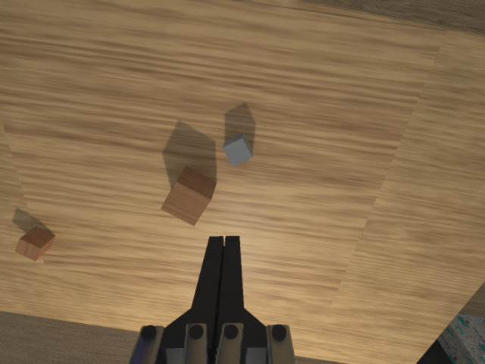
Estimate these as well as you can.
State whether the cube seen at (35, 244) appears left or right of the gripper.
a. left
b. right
a
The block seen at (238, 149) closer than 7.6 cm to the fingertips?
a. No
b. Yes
a
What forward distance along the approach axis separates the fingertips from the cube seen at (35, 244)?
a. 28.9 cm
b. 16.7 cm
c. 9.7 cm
b
